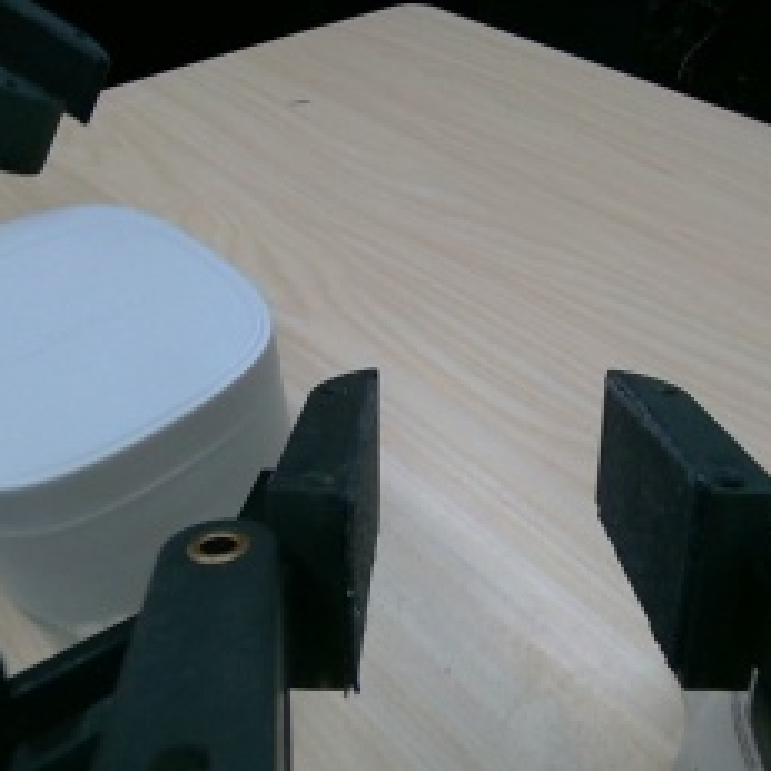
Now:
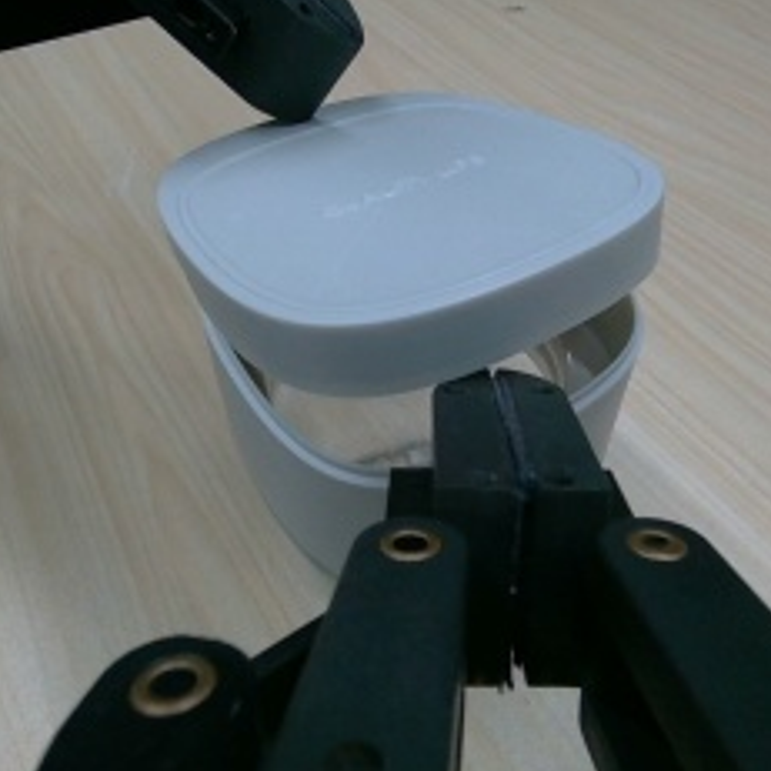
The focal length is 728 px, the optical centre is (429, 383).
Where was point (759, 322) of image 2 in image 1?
[507, 355]
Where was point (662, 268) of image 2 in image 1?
[423, 321]
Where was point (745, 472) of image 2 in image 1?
[490, 487]
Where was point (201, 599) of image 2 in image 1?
out of view
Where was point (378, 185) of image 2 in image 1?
[42, 281]
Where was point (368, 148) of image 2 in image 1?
[45, 251]
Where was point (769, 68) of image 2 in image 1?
[524, 135]
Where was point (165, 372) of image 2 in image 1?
out of view
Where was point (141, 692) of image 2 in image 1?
on the gripper
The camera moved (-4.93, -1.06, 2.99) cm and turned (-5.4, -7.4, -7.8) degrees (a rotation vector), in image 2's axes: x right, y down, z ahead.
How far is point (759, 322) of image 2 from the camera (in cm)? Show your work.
Same point in image 1: (507, 355)
Lens distortion: small
With the camera's turn undone = (507, 355) rotated by (5.4, 7.4, 7.8) degrees = (613, 302)
Parallax in x = 613 - 759 = -146 px
Pixels from centre = 613 - 429 = 184 px
Depth = (focal length * move right - pixels from centre * move ahead) / parallax = (728 * (-4.93) - 184 * 2.99) / (-146) = (-3589.04 - 550.16) / (-146) = -4139.2 / (-146) = 28.4 cm
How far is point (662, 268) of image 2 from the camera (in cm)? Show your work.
Same point in image 1: (423, 321)
Lens distortion: small
With the camera's turn undone = (423, 321) rotated by (5.4, 7.4, 7.8) degrees = (531, 257)
Parallax in x = 531 - 662 = -131 px
Pixels from centre = 531 - 429 = 102 px
Depth = (focal length * move right - pixels from centre * move ahead) / parallax = (728 * (-4.93) - 102 * 2.99) / (-131) = (-3589.04 - 304.98) / (-131) = -3894.02 / (-131) = 29.7 cm
